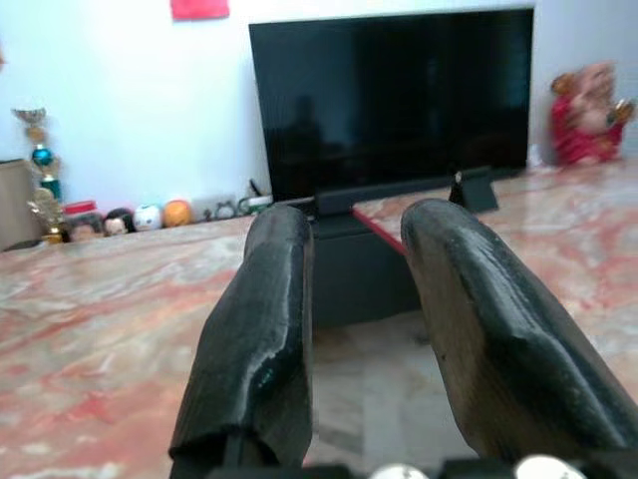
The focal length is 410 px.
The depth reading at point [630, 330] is 34 cm.
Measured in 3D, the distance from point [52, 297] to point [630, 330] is 68 cm.
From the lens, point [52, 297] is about 57 cm away.
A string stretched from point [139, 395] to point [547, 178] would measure 96 cm.
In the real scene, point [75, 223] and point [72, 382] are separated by 117 cm, point to point.
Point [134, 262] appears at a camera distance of 69 cm.
